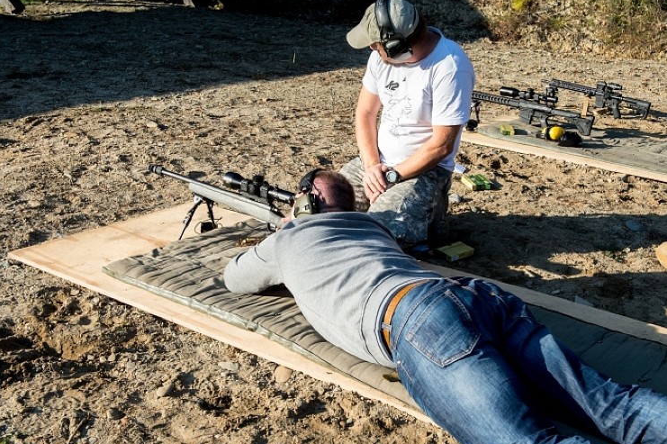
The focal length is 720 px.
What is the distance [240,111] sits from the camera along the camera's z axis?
832 centimetres

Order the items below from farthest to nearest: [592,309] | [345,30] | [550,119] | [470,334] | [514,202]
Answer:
[345,30] → [550,119] → [514,202] → [592,309] → [470,334]

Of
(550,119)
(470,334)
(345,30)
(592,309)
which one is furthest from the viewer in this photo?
(345,30)

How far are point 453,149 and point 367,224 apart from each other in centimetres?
151

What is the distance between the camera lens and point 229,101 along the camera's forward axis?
28.6ft

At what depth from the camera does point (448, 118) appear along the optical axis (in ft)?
14.4

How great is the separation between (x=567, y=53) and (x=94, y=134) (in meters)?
8.85

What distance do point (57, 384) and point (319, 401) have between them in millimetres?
1215

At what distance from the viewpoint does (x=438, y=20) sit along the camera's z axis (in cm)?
1458

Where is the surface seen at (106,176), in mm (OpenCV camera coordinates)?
(-1917, -389, 6175)

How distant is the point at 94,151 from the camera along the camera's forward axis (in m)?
6.74

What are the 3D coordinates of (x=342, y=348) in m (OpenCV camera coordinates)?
(0.04, 0.59, 3.35)

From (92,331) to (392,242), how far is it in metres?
1.68

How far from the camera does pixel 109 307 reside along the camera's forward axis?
404 cm

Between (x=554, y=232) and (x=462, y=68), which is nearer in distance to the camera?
(x=462, y=68)

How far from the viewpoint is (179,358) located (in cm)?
360

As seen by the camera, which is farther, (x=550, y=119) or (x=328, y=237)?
(x=550, y=119)

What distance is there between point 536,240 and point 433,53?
5.17 feet

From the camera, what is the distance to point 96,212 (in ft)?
17.9

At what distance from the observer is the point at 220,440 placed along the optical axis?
297 centimetres

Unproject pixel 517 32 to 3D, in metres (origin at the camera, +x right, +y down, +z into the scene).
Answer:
(3.46, -3.56, 13.53)

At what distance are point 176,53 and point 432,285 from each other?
9.48 m

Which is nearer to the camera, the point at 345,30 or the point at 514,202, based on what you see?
the point at 514,202
